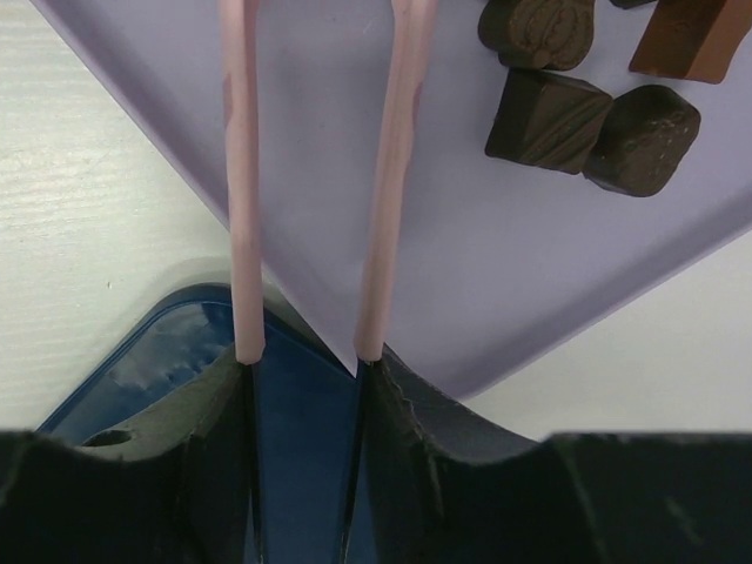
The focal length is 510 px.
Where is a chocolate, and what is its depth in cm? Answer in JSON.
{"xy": [650, 129], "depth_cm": 14.5}
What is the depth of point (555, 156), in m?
0.145
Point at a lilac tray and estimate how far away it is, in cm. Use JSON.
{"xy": [532, 249], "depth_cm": 17.6}
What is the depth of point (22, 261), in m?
0.153
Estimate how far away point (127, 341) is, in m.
0.166
